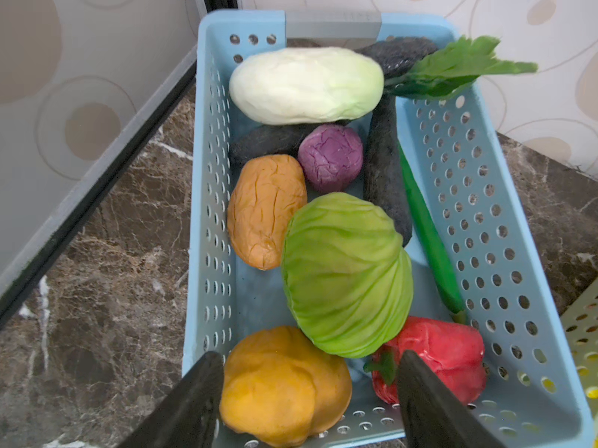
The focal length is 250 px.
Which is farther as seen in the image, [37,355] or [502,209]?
[37,355]

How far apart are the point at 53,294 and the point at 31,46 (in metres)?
0.18

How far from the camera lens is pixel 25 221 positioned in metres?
0.25

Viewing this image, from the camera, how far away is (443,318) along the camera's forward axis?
209 millimetres

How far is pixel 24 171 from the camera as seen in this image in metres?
0.23

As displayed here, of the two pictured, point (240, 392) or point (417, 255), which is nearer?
point (240, 392)

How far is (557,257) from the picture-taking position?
0.795 ft

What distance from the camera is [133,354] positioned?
0.664 feet

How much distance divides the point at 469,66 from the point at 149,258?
11.45 inches

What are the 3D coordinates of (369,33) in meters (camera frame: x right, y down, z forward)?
(0.060, -0.151, 0.210)

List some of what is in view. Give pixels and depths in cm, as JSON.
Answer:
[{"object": "blue basket", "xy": [477, 194], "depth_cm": 18.5}, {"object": "cabbage", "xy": [344, 275], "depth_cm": 13.2}]

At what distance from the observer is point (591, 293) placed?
21.8cm

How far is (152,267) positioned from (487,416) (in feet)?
0.87

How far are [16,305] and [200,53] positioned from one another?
0.771ft

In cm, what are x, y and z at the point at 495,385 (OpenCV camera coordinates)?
(14.0, 10.7, 17.2)

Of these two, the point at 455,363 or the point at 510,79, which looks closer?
the point at 455,363

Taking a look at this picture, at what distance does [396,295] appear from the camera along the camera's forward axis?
0.14 metres

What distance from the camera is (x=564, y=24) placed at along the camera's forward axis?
20.4cm
